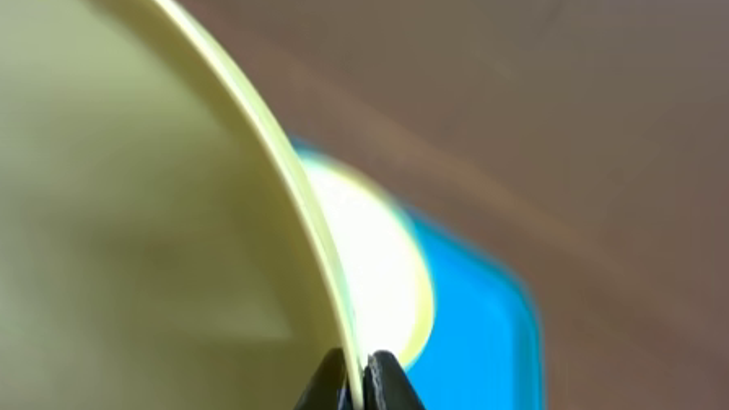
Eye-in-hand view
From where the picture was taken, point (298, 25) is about 56.5 cm away.
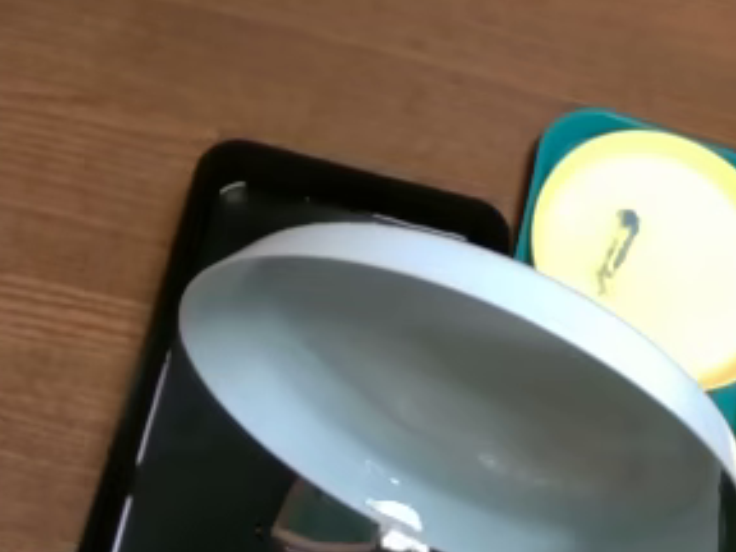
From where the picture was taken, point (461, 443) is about 28.6 cm away.
